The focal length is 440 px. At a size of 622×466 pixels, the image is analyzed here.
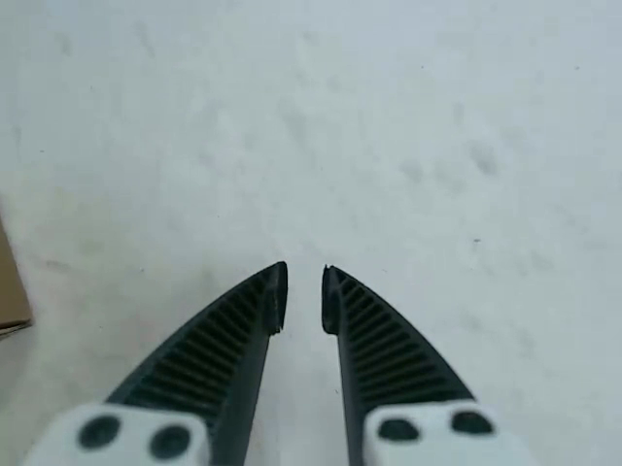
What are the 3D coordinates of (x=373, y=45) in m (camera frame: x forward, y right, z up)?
(0.196, 0.024, 0.084)

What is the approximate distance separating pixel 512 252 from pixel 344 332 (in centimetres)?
9.6

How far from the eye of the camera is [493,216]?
0.578 feet

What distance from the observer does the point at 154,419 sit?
7.5 cm

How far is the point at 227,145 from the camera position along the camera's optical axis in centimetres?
19.8

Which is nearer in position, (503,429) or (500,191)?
(503,429)

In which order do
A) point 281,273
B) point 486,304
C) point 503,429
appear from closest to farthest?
point 503,429 < point 281,273 < point 486,304

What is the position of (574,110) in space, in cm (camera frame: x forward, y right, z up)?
(17.9, 10.4, 5.0)

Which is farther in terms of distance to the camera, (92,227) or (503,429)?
(92,227)

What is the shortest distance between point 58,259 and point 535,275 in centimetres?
20.5

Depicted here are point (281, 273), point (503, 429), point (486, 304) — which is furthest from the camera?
point (486, 304)

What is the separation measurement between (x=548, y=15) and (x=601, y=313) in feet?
0.411

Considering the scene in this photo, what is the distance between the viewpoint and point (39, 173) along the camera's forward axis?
21.0cm

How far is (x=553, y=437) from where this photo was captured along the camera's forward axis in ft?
0.524

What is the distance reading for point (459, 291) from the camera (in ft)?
0.569

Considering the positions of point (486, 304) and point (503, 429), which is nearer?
point (503, 429)

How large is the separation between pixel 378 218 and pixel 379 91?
2.24 inches

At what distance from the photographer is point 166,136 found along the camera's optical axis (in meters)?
0.204

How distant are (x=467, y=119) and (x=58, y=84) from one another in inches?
7.71

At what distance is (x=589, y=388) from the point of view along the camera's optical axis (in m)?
0.161

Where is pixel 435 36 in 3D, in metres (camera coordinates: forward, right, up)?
(0.193, 0.051, 0.086)

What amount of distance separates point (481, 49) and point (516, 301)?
107mm

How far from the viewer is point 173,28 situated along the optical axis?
213mm
